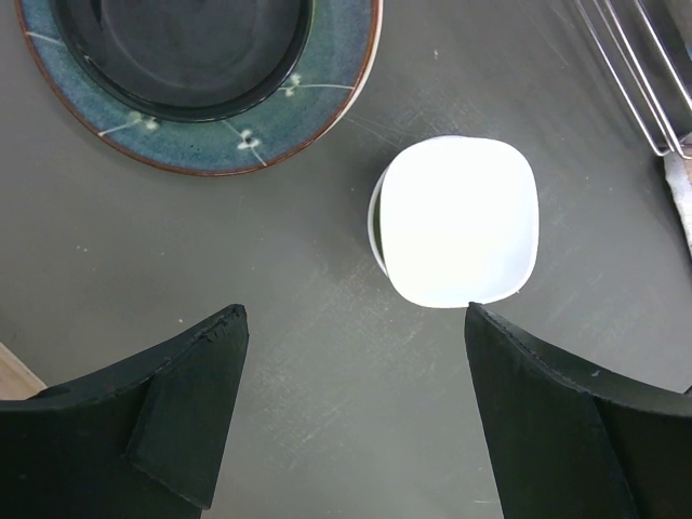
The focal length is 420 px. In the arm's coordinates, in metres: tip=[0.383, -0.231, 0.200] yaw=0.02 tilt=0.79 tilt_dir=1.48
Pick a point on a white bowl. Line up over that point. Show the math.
White bowl: pixel (457, 197)
Spot straight below the gripper: (330, 264)
Gap right in the image ≈ 0.074 m
Gap up in the image ≈ 0.048 m
Image right, in the arm's axes = (cos(yaw), sin(yaw)) = (cos(0.02), sin(0.02)) = (1.000, 0.020)
Image up, in the arm's axes = (-sin(yaw), cos(yaw)) = (-0.020, 1.000)
Move = gap right × image right + gap up × image up = 0.074 × (1.000, 0.020) + 0.048 × (-0.020, 1.000) = (0.073, 0.049) m
Target = tip + move = (0.383, -0.231) + (0.073, 0.049) = (0.456, -0.182) m
Distance to move = √(0.073² + 0.049²) = 0.088 m
Lined up to begin with (within 0.02 m)? 0.088 ≥ 0.02, so no
